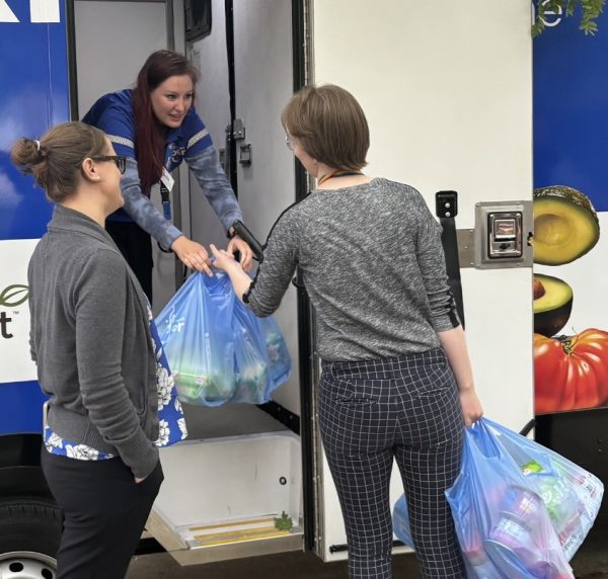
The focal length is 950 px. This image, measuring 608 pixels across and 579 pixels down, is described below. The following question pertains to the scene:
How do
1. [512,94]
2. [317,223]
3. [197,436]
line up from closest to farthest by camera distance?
[317,223] < [512,94] < [197,436]

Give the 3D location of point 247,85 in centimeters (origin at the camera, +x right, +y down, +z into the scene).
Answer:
(-24, -88, 408)

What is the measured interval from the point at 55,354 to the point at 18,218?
0.88 m

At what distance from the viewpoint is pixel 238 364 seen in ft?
10.2

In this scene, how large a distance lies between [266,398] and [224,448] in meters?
0.46

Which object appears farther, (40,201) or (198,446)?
(198,446)

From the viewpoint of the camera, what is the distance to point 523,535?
2.44 meters

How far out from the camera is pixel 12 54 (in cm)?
270

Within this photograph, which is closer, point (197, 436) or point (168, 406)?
point (168, 406)

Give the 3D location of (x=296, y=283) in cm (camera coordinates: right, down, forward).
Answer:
(-2, -2, 293)

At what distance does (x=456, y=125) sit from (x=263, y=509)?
1.58 meters

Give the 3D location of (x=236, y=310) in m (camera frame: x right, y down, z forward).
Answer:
(-0.22, 0.07, 3.11)

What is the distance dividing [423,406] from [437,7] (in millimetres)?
1549

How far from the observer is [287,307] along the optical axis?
3.84 m

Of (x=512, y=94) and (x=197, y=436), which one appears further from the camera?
(x=197, y=436)

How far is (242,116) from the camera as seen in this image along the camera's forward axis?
419 cm

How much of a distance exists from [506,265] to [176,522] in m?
1.52

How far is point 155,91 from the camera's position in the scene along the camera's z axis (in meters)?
3.32

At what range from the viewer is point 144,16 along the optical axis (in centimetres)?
517

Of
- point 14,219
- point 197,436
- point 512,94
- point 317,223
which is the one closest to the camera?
point 317,223

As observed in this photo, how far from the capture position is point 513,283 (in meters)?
3.33

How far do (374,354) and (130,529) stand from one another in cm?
68

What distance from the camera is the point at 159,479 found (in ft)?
6.98
